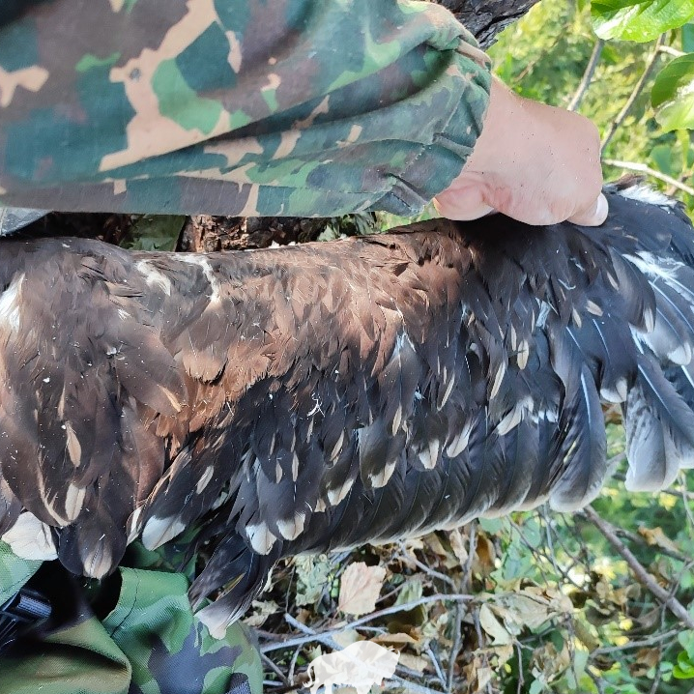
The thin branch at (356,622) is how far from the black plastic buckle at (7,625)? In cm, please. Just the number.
30.0
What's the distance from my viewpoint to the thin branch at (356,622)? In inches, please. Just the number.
30.0
